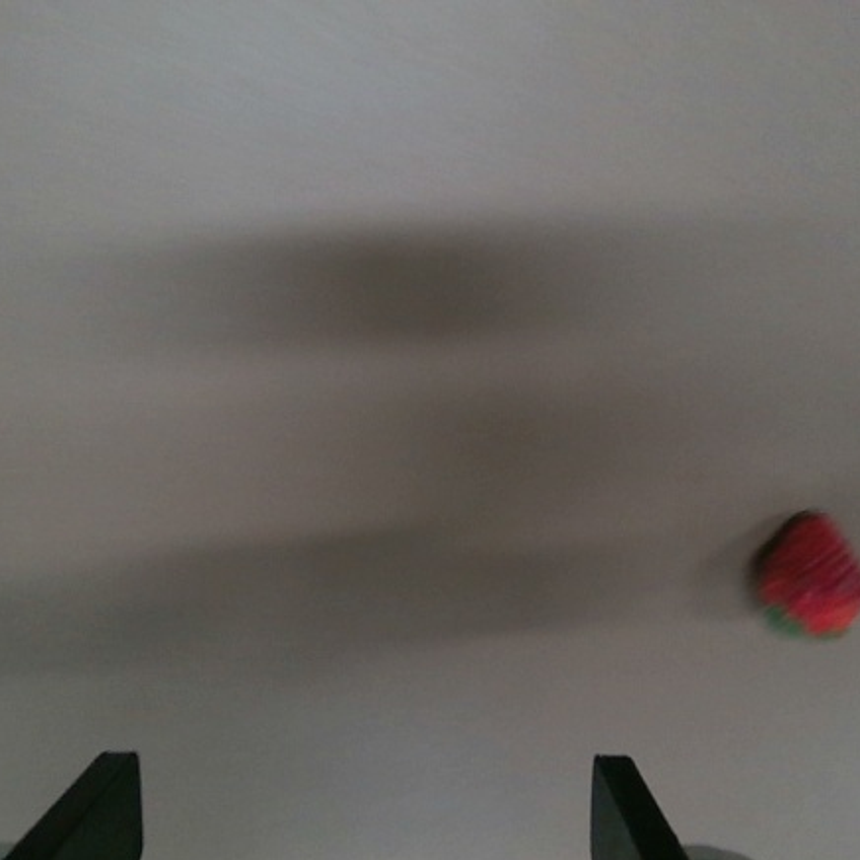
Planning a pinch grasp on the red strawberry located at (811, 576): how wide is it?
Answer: Looks like 3.3 centimeters.
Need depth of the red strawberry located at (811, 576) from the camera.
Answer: It's 23.8 centimeters away.
